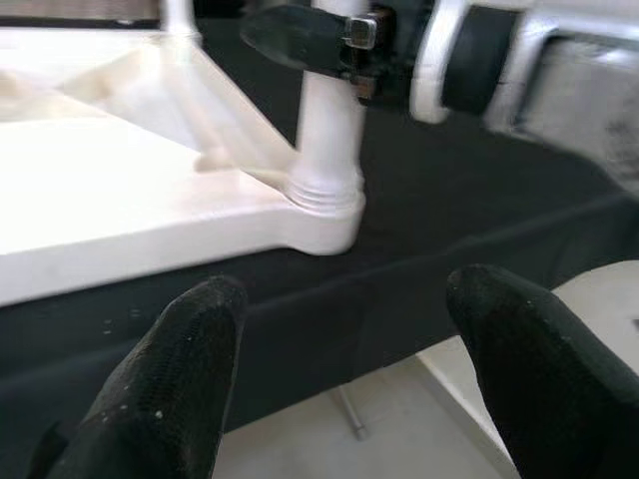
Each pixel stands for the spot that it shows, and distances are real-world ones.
Between the point at (339, 194) and the point at (398, 456), the distance is 77.9 centimeters.
In the real scene, the point at (404, 408) and the point at (356, 186) are separated by 78.5 centimeters, point to point.
The scene depth at the point at (407, 404) is 90.3 centimeters.
From the viewpoint of this photo, the point at (339, 194) is 23.3 centimeters away.
